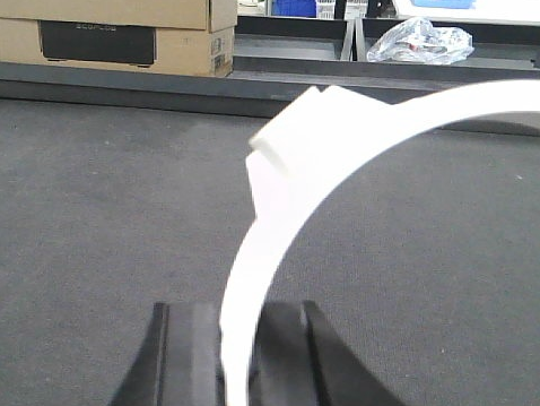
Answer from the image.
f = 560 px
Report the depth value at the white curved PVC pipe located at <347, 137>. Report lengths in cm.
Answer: Its depth is about 11.5 cm.
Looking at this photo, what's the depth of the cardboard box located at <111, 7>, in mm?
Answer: It's about 1079 mm away.
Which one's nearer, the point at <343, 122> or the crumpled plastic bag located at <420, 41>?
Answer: The point at <343, 122>, I think.
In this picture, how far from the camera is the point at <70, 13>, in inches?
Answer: Estimated at 43.0 in.
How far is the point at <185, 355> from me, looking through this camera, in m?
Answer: Depth: 0.094 m.
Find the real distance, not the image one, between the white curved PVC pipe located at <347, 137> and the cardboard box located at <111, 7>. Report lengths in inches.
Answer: 42.6 in or so.
